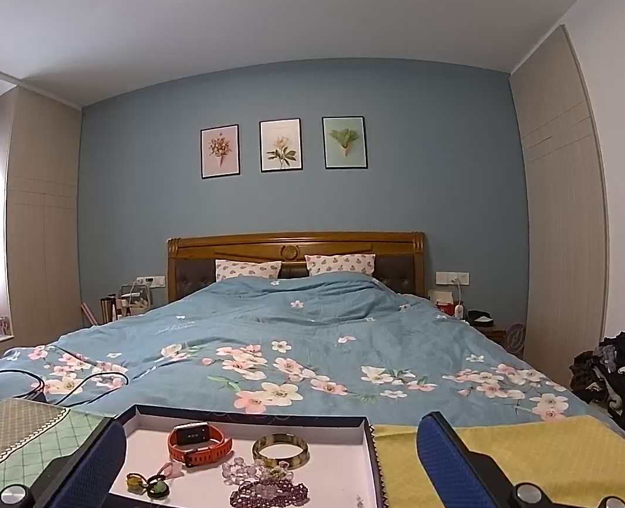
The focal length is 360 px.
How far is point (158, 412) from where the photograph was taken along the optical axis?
394mm

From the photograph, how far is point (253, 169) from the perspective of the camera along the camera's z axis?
2.525 m

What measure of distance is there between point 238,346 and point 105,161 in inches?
98.43

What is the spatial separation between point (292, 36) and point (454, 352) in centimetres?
219.6

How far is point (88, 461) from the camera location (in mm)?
68

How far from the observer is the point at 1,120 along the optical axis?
1832 mm

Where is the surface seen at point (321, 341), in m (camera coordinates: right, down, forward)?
(0.030, 0.290, 1.184)

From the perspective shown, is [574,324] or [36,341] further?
[36,341]

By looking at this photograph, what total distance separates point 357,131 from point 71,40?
2.048 metres

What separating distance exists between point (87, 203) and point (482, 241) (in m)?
3.134

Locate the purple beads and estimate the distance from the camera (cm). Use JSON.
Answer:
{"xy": [271, 494], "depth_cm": 26.9}

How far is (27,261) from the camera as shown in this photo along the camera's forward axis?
202.1 centimetres

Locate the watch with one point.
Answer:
(199, 442)

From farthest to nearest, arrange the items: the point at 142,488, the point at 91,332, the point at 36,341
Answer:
1. the point at 36,341
2. the point at 91,332
3. the point at 142,488

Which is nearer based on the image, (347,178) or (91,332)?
(91,332)

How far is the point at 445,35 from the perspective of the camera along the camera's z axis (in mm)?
2028

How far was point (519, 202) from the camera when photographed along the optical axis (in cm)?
236.8

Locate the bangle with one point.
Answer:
(280,450)

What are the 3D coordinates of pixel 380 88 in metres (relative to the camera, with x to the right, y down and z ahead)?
(0.522, -1.240, 2.459)

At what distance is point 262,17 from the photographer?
190.8 centimetres
